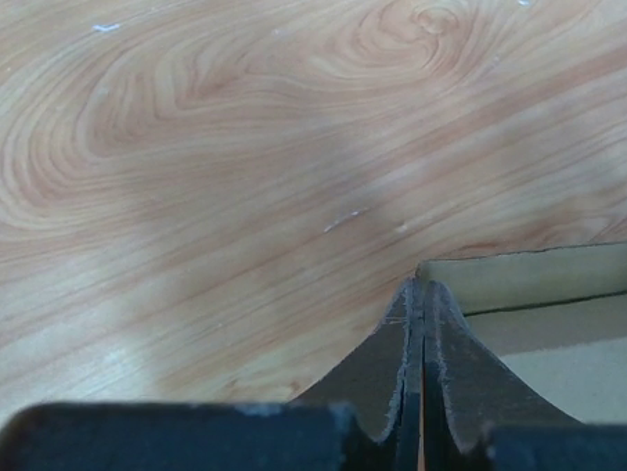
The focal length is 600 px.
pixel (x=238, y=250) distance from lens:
185 mm
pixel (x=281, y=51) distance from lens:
194 mm
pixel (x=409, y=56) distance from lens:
203 mm
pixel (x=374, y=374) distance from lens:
89 mm
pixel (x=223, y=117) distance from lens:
188 mm
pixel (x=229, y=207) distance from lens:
186 mm
